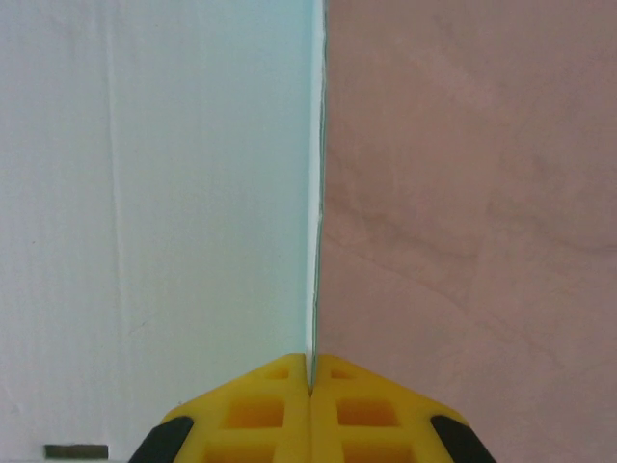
Comparing how far the point at <550, 353> and the point at <142, 170> are from the camera, the nearer is the point at <142, 170>.
The point at <309, 414> is at a depth of 64mm.
The range from the camera to the point at <214, 281> is 136mm.
The distance between the lens and the point at <93, 233> is 123mm.
Out of the point at <75, 77> and the point at <237, 422>, closest to the camera is the point at <237, 422>.
